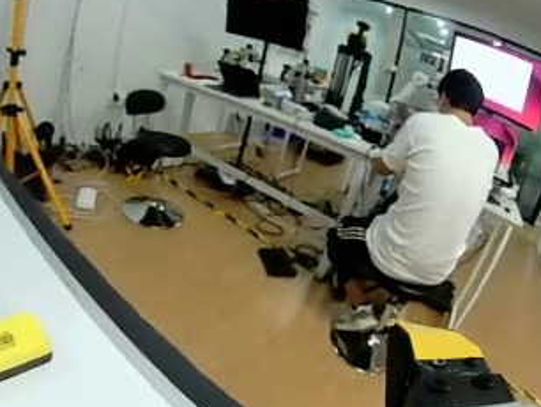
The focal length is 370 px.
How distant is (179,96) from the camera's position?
10.799ft

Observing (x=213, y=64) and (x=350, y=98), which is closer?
(x=213, y=64)

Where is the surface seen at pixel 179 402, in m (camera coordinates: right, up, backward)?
(-0.072, -0.183, -0.299)

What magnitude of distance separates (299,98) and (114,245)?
1328 millimetres

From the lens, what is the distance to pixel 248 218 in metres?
2.445

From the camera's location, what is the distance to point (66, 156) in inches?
94.22

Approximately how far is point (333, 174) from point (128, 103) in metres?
2.541

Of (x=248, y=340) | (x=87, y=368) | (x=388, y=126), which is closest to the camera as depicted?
(x=87, y=368)

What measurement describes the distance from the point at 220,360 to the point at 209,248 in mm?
771

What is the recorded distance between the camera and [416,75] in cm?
264.0

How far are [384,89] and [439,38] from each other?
1213mm

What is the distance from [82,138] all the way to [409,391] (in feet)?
9.965

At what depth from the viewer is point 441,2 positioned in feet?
15.105

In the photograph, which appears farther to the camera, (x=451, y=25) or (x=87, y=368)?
(x=451, y=25)

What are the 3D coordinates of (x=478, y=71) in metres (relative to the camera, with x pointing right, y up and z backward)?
(1.167, 0.647, -1.706)

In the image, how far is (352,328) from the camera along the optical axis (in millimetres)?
1556

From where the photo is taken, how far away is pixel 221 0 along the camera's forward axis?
330.0 centimetres

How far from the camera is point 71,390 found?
0.872 ft

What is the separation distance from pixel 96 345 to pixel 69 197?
1.963 m

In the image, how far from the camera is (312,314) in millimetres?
1751

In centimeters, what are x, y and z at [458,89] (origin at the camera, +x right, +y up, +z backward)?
(74.1, 39.7, -124.9)

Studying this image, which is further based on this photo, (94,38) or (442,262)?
(94,38)

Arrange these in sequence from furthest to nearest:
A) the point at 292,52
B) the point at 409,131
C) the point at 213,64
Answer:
the point at 292,52
the point at 213,64
the point at 409,131
